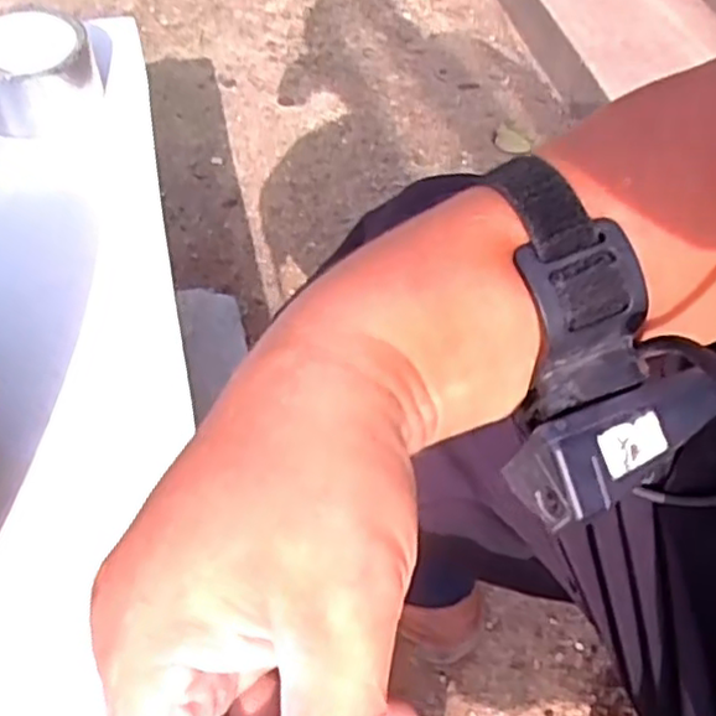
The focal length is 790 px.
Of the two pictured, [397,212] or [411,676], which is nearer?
[397,212]

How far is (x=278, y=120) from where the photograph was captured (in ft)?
3.742

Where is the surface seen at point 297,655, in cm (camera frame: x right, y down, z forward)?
(-1.4, 6.8, 18.2)

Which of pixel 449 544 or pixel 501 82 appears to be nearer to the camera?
pixel 449 544

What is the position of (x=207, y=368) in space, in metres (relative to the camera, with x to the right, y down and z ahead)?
(-0.161, 0.011, 0.853)

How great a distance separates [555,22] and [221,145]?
547mm

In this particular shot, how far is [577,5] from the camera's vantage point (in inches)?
46.16

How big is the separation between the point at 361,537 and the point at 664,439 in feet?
0.366

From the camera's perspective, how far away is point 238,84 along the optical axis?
1197 millimetres

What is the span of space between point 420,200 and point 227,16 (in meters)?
1.032

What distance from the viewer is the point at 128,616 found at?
0.588 feet

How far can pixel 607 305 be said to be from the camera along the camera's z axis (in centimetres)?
23.1

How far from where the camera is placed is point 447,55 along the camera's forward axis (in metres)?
1.261

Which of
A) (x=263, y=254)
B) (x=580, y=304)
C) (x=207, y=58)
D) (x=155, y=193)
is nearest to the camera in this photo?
(x=580, y=304)

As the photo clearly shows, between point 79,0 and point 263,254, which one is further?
point 79,0

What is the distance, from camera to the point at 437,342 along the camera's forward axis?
0.223 m

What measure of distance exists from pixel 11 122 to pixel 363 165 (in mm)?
587

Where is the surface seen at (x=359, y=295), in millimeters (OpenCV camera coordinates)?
(1, -17, 214)

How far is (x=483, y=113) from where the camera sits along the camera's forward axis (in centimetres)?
116.3

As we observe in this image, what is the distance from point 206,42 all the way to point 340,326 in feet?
3.943

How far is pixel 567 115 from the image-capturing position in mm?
1180

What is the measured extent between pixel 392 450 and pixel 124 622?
0.243 ft

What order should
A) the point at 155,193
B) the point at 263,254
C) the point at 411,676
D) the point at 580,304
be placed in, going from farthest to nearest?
the point at 263,254, the point at 411,676, the point at 155,193, the point at 580,304
